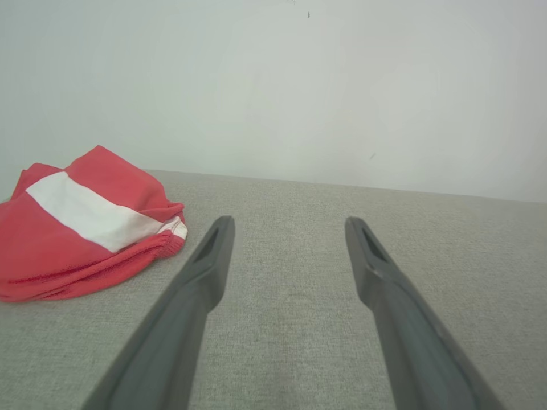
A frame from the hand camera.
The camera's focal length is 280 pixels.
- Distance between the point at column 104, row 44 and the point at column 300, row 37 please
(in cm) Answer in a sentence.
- The distance is about 35.7 centimeters.
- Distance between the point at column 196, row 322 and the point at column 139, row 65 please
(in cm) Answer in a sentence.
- The distance is about 58.5 centimeters.
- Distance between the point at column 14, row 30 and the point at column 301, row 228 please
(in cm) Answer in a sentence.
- The distance is about 63.0 centimeters.
